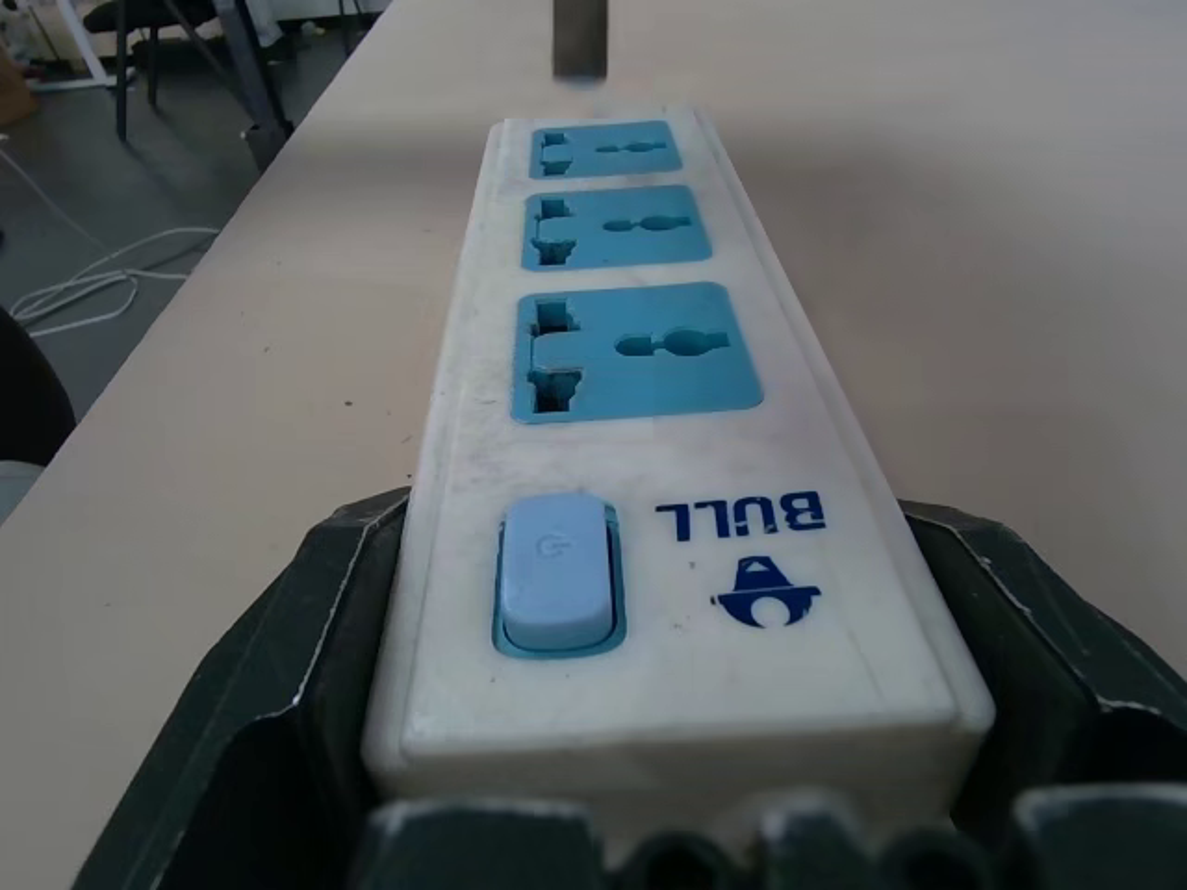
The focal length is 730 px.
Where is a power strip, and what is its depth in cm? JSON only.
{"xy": [670, 616], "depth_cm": 6.9}
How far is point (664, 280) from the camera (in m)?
0.116
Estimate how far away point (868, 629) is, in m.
0.066
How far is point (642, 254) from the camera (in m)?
0.123
